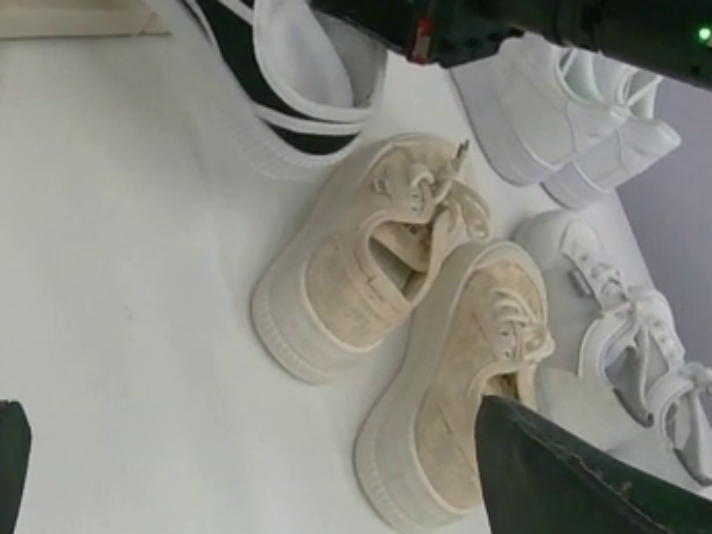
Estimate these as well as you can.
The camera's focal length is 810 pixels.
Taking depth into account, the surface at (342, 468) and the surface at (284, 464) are 45 millimetres apart.
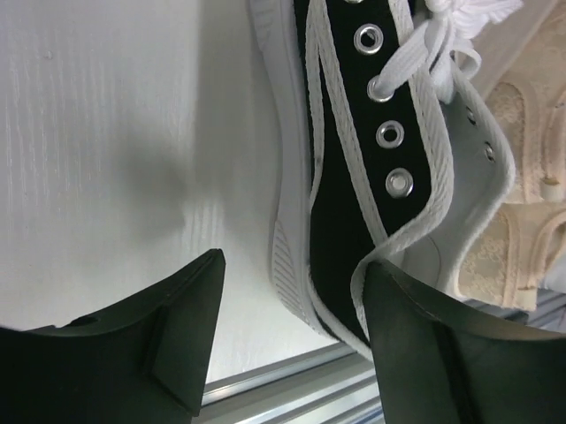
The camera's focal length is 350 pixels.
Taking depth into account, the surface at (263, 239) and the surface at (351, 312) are 68 millimetres apart.
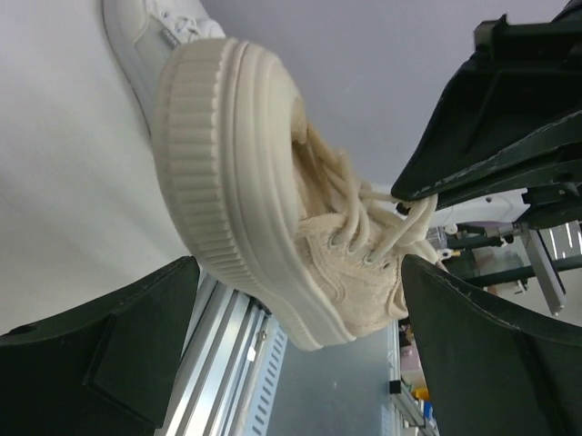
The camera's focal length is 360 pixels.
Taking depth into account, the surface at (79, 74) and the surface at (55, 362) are 335 millimetres apart.
